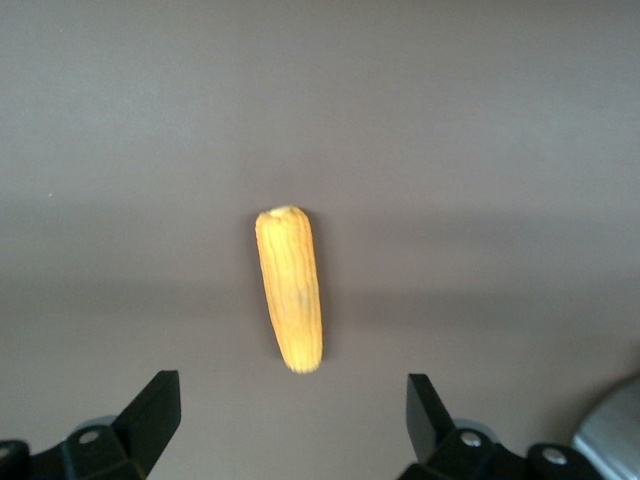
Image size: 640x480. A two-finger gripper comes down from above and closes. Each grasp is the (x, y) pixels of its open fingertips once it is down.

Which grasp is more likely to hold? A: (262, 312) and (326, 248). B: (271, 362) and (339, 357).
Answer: A

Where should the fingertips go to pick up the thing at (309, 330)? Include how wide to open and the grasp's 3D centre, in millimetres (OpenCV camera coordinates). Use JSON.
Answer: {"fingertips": [[258, 292], [330, 284]], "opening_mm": 70, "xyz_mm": [-27, 44, 371]}

